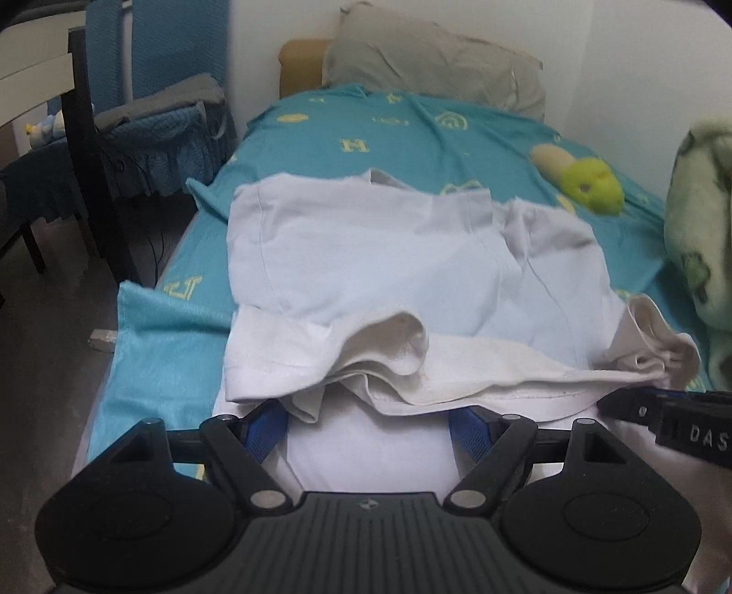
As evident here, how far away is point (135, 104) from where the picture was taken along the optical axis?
2.336 ft

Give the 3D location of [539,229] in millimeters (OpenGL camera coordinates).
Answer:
(155, 81, -277)

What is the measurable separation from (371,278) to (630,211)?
2.262 ft

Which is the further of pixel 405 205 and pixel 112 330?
pixel 112 330

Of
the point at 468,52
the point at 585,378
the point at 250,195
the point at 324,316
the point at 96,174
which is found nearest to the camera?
the point at 585,378

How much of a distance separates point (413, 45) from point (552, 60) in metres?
0.645

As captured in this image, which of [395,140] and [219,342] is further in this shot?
[395,140]

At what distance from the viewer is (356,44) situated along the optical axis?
2.554 ft

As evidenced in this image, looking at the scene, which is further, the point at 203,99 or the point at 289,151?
the point at 203,99

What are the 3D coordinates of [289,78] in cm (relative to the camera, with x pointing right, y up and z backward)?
(-25.6, 76.8, -87.3)

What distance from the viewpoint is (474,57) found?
79.7cm

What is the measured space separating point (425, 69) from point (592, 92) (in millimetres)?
758

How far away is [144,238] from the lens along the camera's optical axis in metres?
0.973

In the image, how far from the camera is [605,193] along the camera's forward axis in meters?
0.465

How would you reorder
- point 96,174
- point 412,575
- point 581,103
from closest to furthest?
point 412,575, point 96,174, point 581,103

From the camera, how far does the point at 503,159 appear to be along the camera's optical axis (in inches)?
24.01

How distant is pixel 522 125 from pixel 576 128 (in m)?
0.538

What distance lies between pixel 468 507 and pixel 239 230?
0.252 meters

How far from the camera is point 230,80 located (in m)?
0.951

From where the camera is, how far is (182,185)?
807 mm

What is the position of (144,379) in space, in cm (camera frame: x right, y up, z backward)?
(-15.7, -4.2, -19.8)

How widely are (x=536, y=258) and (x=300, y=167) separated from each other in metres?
0.369

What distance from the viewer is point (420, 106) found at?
764 millimetres
